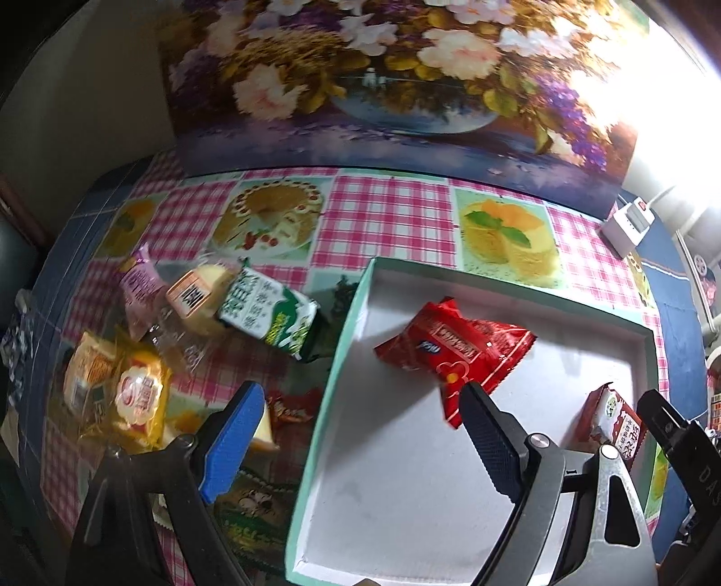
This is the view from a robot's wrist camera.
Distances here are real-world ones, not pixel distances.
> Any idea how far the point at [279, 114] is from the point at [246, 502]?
They're about 14.1 inches apart.
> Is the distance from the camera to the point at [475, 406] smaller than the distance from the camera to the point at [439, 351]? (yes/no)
yes
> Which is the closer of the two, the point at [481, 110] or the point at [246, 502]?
That's the point at [246, 502].
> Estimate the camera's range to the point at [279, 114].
Estimated at 9.5 inches.
